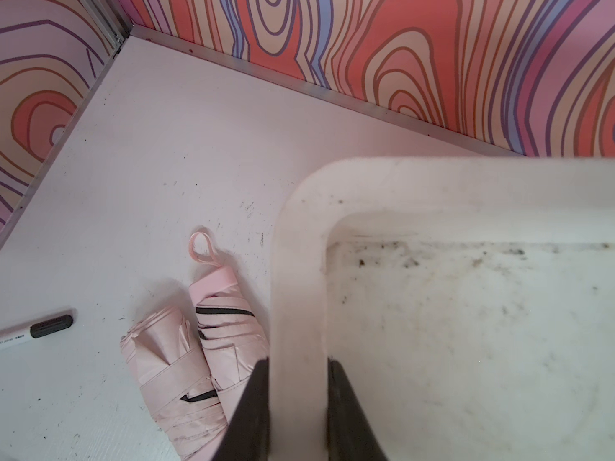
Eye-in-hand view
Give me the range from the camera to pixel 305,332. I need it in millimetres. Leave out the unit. 78
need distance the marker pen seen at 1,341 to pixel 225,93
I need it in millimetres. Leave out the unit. 392
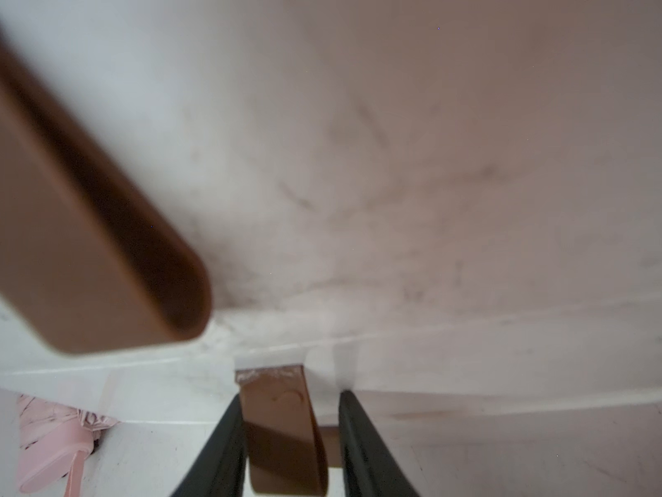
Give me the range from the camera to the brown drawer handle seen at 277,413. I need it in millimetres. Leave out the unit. 75
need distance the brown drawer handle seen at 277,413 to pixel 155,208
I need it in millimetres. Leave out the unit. 61
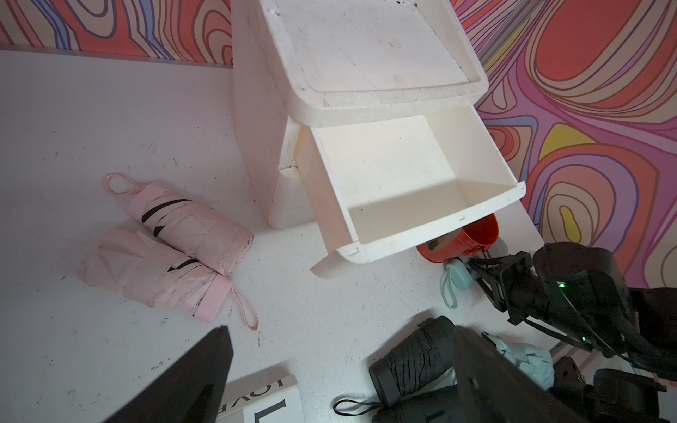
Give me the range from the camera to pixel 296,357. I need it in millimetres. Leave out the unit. 326
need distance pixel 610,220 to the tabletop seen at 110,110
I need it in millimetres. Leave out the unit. 1031
